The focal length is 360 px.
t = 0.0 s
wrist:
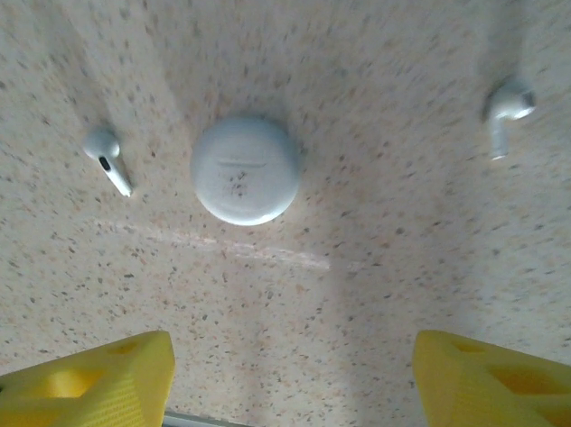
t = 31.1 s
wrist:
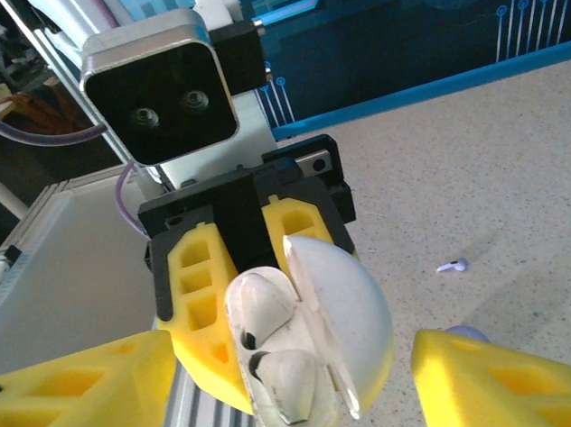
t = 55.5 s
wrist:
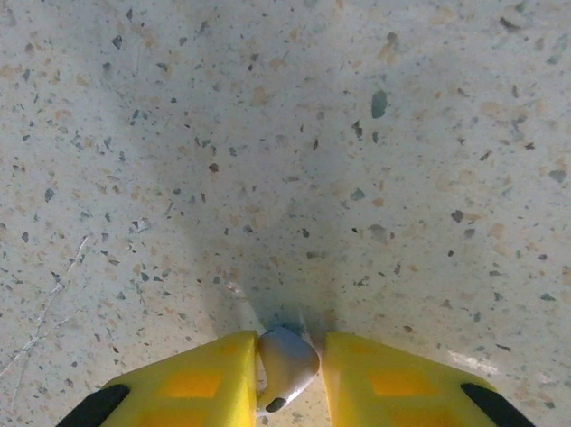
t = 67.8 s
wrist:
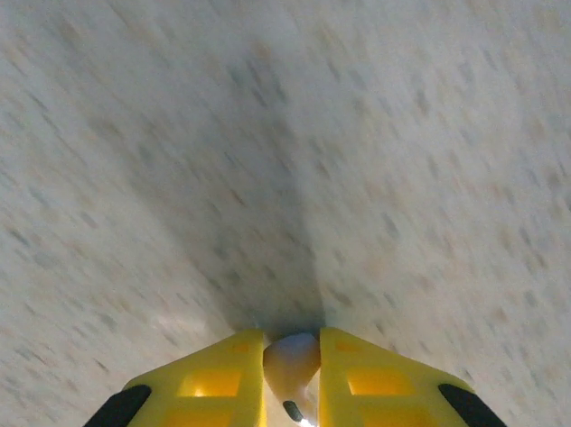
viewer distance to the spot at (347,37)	2.9 inches
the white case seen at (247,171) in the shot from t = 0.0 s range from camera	6.1 inches
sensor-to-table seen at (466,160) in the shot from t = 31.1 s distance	20.8 inches
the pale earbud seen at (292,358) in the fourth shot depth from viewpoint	3.4 inches
